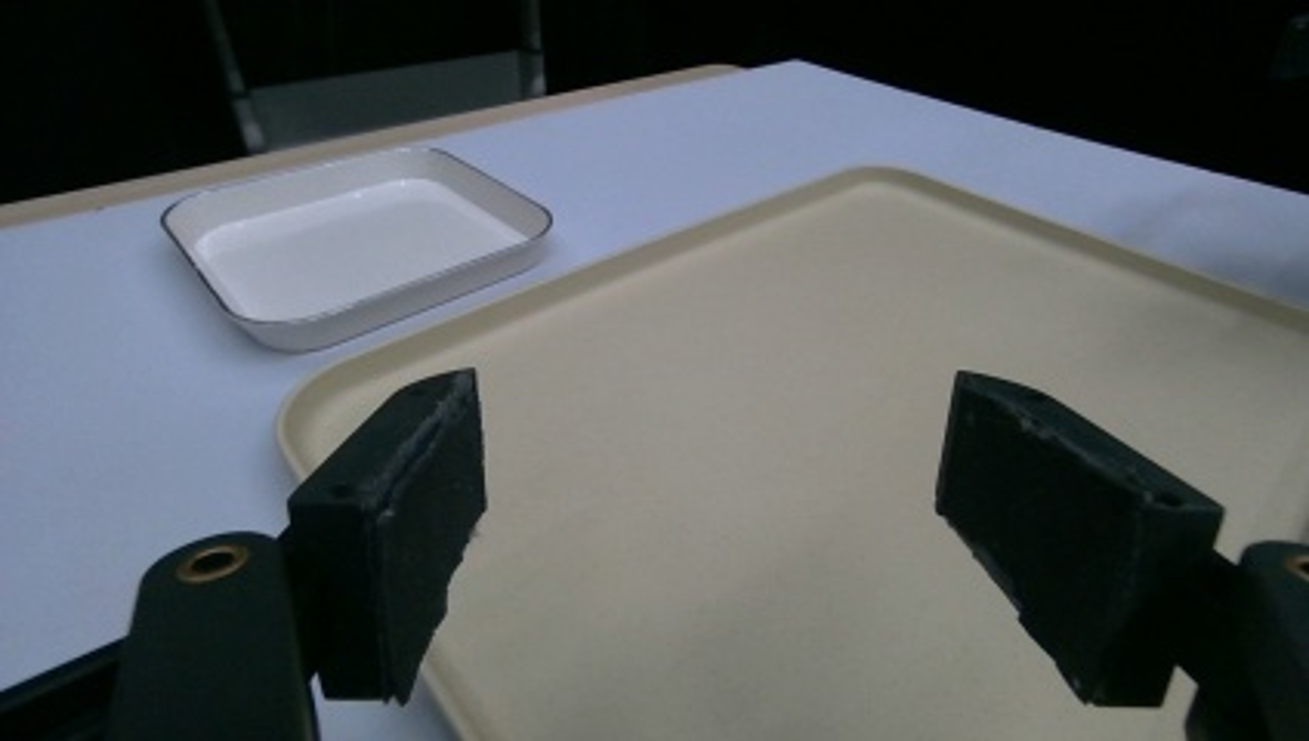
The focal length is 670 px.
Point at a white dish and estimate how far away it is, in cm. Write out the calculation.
Position in the image: (334, 245)
Edges: (209, 281), (537, 205)
Size in the image = sqrt((537 - 209)^2 + (281 - 205)^2) = 337 px
True size: about 15.7 cm
Distance from the camera = focal length * true size / size in the image = 670 * 15.7 / 337 = 31.2 cm
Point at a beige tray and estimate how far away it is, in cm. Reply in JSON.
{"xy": [720, 585], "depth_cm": 19.1}
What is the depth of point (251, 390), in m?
0.25
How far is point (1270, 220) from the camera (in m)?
0.41
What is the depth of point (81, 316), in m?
0.28
